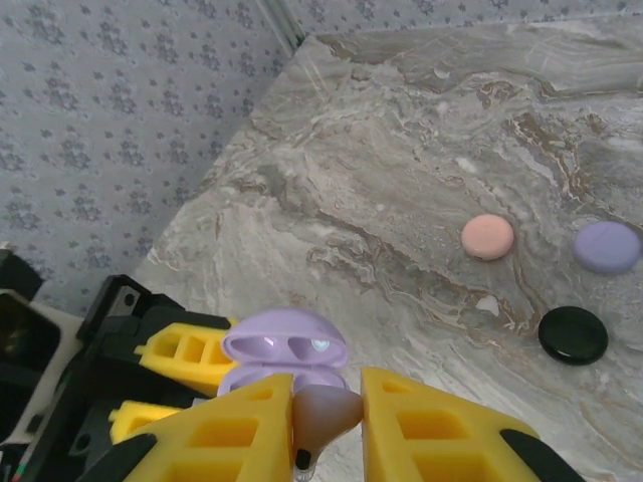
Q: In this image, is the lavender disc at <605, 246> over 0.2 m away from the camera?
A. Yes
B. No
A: A
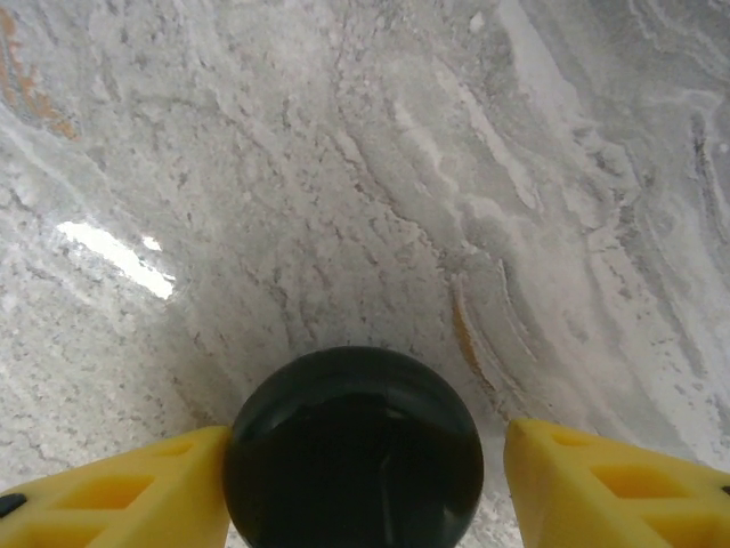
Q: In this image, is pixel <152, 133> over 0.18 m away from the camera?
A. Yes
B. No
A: B
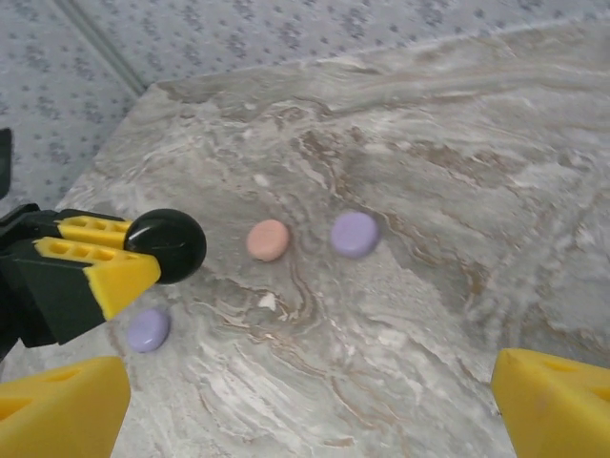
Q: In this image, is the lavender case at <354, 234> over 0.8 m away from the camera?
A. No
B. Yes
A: A
